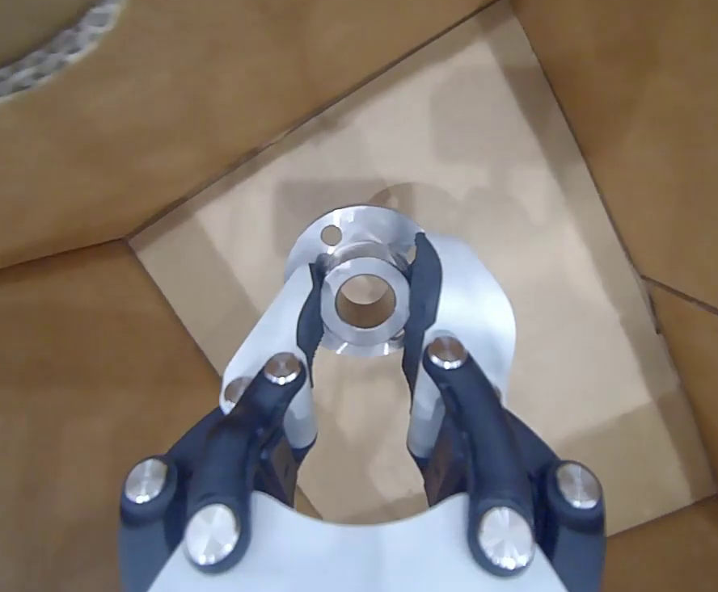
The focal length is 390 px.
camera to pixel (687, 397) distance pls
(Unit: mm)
Looks like 195 mm.
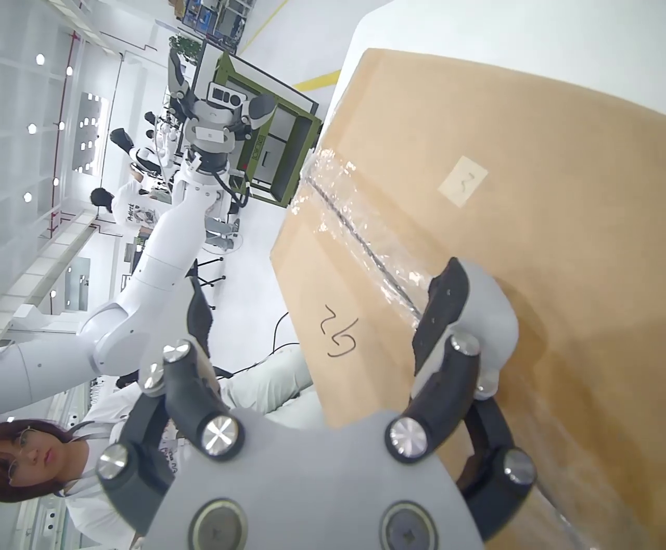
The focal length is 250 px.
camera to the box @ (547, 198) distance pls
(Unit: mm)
Looks like 97 mm.
